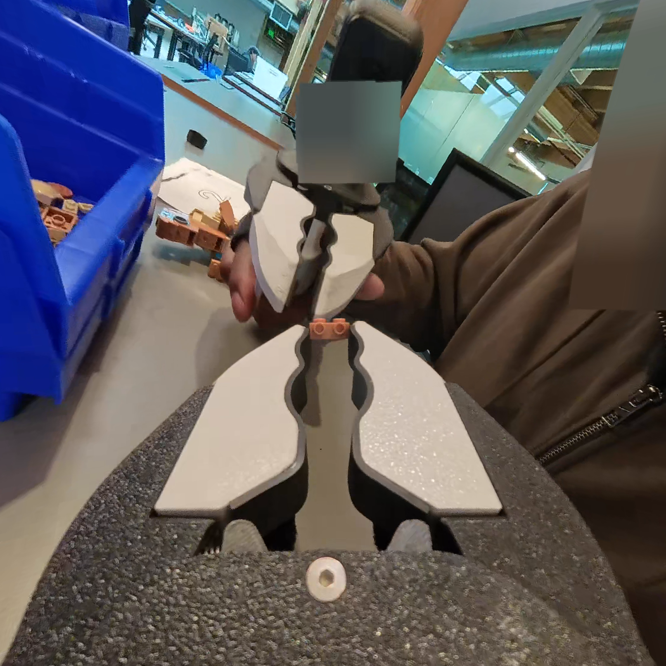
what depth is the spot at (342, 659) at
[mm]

40 mm

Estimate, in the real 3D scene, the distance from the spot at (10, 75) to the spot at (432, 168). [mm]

4252 mm

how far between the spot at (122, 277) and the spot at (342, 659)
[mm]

226 mm

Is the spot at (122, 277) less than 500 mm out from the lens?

Yep

